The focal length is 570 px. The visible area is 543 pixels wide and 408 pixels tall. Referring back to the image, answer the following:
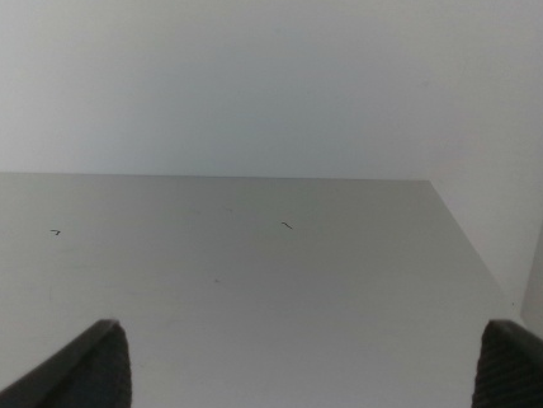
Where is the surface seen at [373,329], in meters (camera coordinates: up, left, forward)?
(-0.092, -0.075, 0.422)

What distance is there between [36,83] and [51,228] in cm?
17.6

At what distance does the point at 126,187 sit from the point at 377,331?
1.125ft

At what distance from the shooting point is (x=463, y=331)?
0.42 meters

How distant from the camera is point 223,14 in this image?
0.59 m

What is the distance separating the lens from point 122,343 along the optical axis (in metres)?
0.11

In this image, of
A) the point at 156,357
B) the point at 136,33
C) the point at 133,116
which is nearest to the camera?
the point at 156,357

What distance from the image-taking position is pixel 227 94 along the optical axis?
633mm

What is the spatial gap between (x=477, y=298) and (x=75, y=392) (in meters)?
0.42

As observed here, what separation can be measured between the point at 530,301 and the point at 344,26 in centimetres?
41.5

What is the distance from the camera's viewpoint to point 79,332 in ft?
1.35

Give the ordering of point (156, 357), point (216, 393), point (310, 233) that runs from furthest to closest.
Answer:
point (310, 233) > point (156, 357) > point (216, 393)

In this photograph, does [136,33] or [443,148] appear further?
[443,148]

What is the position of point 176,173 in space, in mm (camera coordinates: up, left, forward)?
(36, 111, 678)

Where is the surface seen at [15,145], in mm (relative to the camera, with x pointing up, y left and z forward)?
(66, 290, 658)

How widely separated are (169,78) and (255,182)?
0.15 metres

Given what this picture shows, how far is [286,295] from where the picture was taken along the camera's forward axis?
460 mm

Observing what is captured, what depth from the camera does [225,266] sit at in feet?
1.63

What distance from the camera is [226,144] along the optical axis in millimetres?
662

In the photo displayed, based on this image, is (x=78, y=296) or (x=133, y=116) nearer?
(x=78, y=296)

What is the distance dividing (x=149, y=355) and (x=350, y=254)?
0.21 metres

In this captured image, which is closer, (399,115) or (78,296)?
(78,296)

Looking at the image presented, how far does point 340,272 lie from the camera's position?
0.49 m
